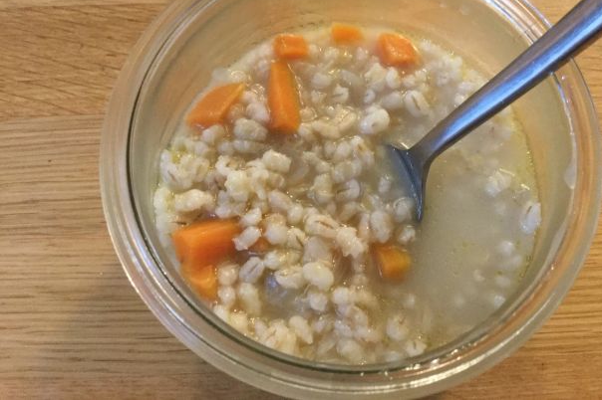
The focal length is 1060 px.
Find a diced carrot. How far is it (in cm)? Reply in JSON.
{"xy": [282, 99], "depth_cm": 30.8}
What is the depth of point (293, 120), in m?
0.306
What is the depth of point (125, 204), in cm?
27.4
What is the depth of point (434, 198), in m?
0.303
